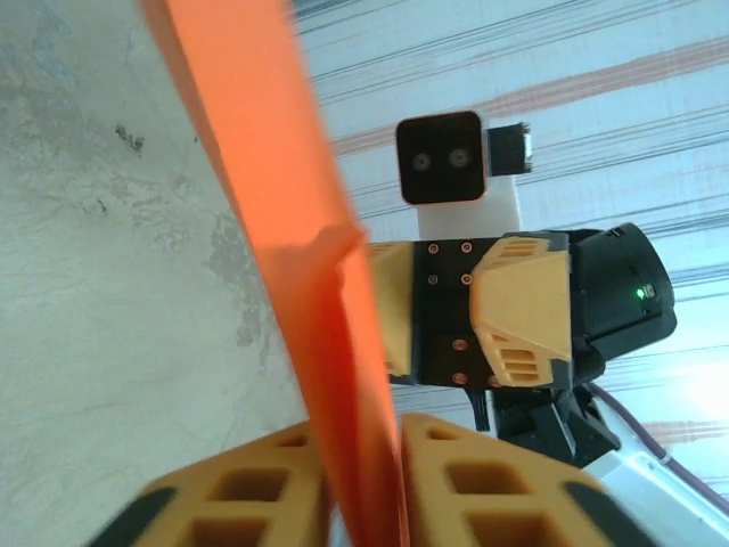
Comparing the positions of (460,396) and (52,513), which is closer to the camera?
(52,513)

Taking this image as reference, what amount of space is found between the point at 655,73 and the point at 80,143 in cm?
70.5

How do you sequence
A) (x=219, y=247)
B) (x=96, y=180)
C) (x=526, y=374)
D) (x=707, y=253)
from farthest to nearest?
(x=707, y=253) > (x=219, y=247) > (x=96, y=180) > (x=526, y=374)

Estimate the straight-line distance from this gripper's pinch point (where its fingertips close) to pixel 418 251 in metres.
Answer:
0.122

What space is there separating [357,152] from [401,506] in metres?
0.665

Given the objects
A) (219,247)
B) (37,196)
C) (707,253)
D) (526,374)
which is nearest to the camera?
(526,374)

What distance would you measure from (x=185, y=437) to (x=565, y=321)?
1.089 ft

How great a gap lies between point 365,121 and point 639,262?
1.758 feet

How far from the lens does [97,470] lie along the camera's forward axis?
10.98 inches

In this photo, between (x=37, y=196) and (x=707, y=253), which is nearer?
(x=37, y=196)

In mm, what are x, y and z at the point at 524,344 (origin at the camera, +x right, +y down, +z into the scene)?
(48, 21, 128)

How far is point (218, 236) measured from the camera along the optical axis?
1.538 ft

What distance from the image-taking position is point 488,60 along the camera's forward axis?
2.153 ft

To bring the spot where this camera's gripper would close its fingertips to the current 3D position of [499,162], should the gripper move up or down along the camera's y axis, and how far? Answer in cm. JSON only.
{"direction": "up", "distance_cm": 8.4}

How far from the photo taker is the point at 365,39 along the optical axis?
0.689 metres

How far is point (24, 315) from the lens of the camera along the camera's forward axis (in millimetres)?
252

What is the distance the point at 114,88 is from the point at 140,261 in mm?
142

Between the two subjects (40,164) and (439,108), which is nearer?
(40,164)

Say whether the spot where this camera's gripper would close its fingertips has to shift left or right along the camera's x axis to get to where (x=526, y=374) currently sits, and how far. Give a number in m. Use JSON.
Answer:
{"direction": "right", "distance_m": 0.055}

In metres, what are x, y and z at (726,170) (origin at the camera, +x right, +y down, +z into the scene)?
(0.505, -0.138, 0.606)

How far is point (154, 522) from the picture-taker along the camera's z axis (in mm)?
56

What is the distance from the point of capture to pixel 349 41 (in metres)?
0.694

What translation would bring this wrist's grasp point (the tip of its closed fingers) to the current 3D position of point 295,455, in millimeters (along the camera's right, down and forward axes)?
(-11, -4, -21)

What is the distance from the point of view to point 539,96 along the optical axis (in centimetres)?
64.6

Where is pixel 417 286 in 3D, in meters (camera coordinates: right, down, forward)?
(0.026, 0.007, 0.205)

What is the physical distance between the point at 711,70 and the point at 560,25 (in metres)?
0.208

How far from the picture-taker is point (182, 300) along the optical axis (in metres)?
0.393
